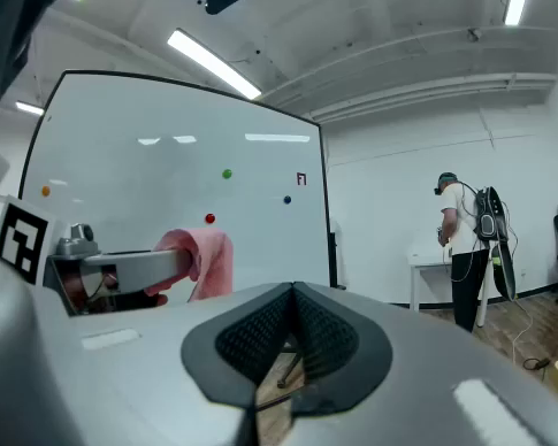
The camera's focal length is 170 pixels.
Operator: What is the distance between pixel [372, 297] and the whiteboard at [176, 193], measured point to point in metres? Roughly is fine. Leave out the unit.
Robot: 2.6
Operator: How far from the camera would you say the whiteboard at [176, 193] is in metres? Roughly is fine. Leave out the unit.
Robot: 0.5
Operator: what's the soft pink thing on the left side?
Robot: a pink cloth
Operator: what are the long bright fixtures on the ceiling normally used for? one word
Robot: lighting
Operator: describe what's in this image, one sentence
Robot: A wide-angle gripper view of a room with a pink cloth on the left, a large board with coloured dots on it, and a person wearing a backpack rig standing at a white table on the right.
